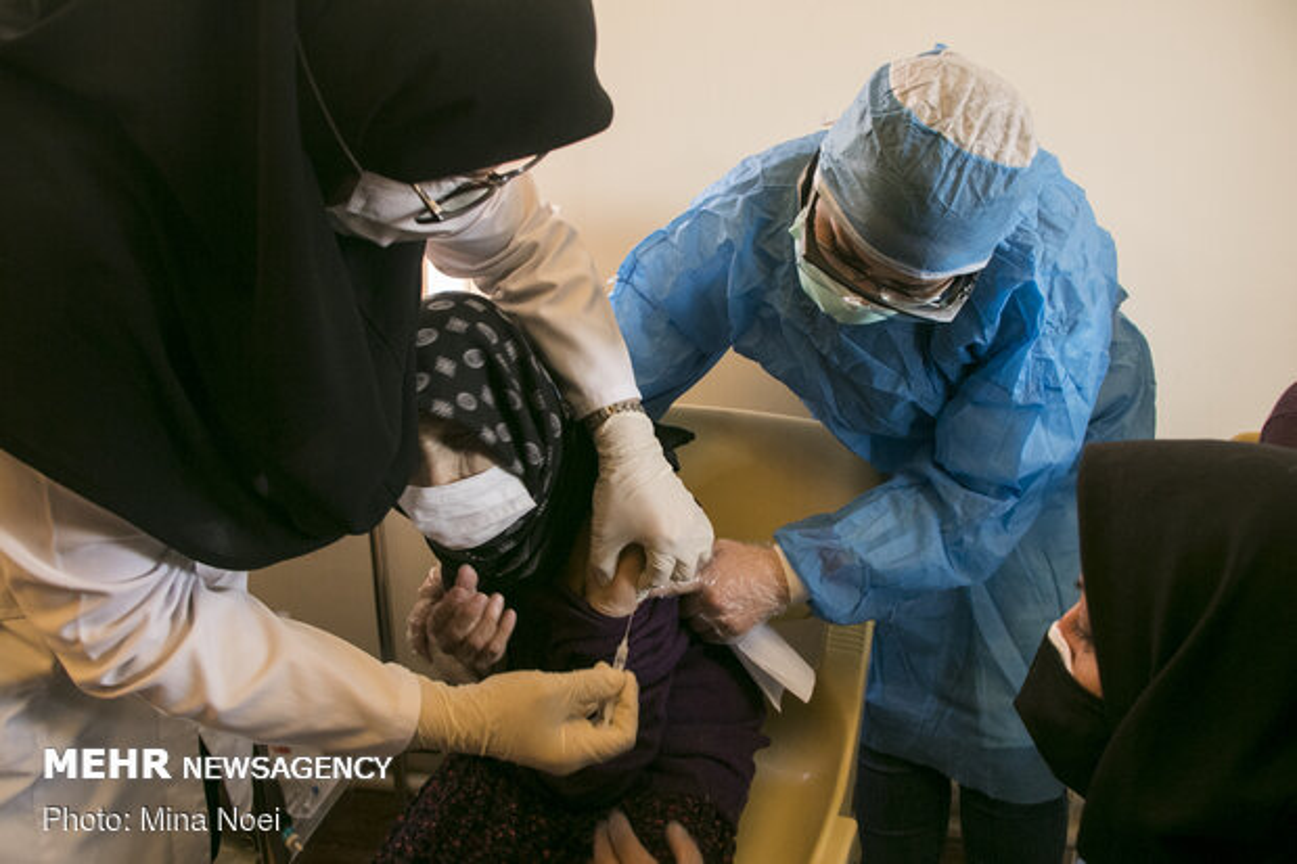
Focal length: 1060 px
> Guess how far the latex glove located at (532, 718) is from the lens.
The camera is 96.8 centimeters from the latex glove located at (532, 718).
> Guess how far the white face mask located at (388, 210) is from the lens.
The camera is 79.7 centimeters from the white face mask located at (388, 210).
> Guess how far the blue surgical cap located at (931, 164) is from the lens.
The camera is 102.9 centimeters from the blue surgical cap located at (931, 164).
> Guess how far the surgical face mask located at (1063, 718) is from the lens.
The camera is 92.7 centimeters from the surgical face mask located at (1063, 718).
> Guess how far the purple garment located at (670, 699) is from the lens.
The camera is 114.1 centimeters from the purple garment located at (670, 699).
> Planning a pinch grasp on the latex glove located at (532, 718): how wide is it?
Somewhere near 8.8 centimeters.
